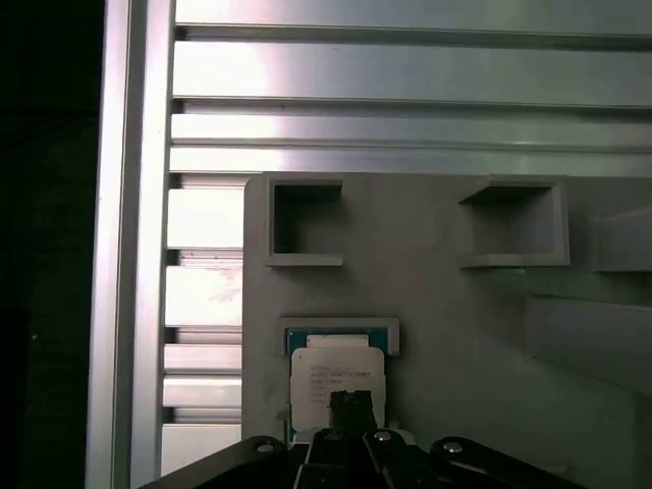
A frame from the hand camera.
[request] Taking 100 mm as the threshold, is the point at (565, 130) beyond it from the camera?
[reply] Yes.
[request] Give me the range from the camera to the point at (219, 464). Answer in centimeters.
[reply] The point at (219, 464) sits about 9.9 cm away.
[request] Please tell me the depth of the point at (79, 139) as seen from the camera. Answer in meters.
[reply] Roughly 1.026 m from the viewpoint.
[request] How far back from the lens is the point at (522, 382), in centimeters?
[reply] I'd say 19.8 cm.
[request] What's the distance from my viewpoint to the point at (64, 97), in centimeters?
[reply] Maybe 102.5 cm.
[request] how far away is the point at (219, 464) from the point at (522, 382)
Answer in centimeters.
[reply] Just about 15.9 cm.
